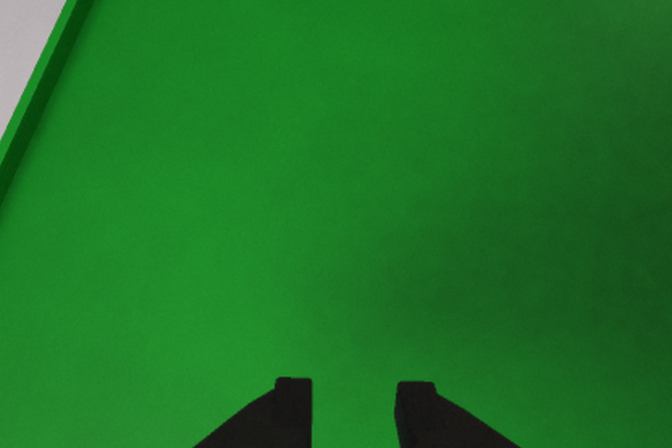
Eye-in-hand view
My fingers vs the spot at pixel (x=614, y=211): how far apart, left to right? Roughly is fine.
Right 0.08 m.
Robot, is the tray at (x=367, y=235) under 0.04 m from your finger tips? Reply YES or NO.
NO.
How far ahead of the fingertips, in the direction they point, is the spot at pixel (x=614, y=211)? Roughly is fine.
Around 0.07 m.
